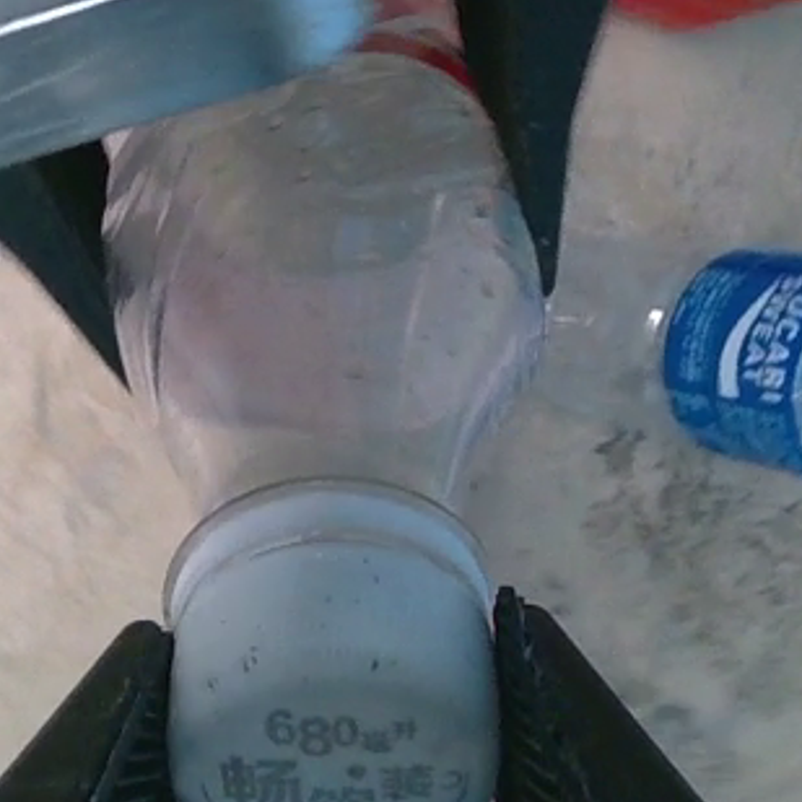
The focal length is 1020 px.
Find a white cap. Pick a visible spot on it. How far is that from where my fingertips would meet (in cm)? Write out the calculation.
Where the fingertips would meet: at (338, 665), depth ≈ 9.6 cm
White cap: at (336, 728), depth ≈ 8.8 cm
Forward = object depth - fingertip depth = 8.8 - 9.6 = -0.8 cm
Right of the fingertips ≈ 0.0 cm
Down from the fingertips ≈ 0.3 cm
Straight-line distance = √(forward² + right² + down²) = √((-0.8)² + 0.0² + 0.3²) = 0.9 cm
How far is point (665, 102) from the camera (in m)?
0.39
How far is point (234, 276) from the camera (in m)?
0.13
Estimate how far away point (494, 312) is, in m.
0.13
